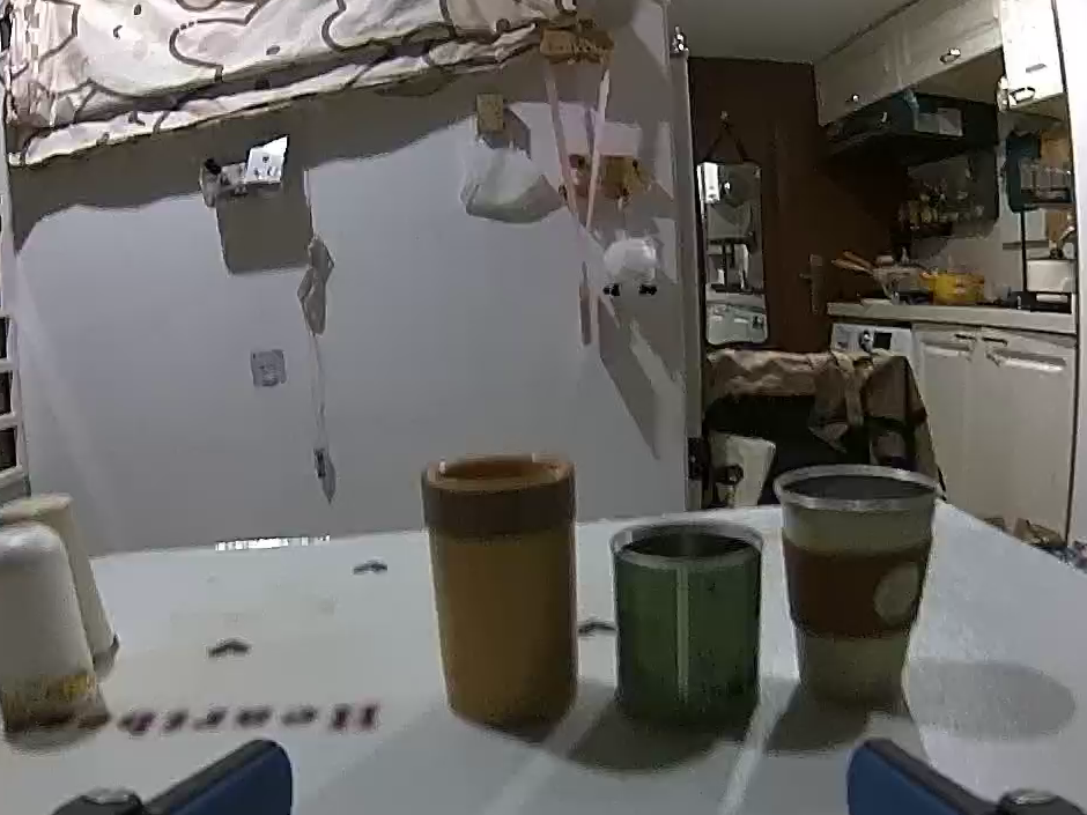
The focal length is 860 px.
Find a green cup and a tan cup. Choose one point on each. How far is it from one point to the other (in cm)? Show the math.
Green cup: at (687, 620), depth: about 38.3 cm
Tan cup: at (502, 594), depth: about 39.4 cm
Offset in the image plane: about 8.4 cm
Depth offset = 39.4 - 38.3 = 1.1 cm
Distance = sqrt(offset in the image plane^2 + depth offset^2) = sqrt(8.4^2 + 1.1^2) = 8.5 cm
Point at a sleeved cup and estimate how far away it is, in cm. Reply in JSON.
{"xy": [857, 583], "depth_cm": 38.5}
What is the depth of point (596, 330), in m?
1.32
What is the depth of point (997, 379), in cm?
216.8
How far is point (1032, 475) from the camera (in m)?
2.05
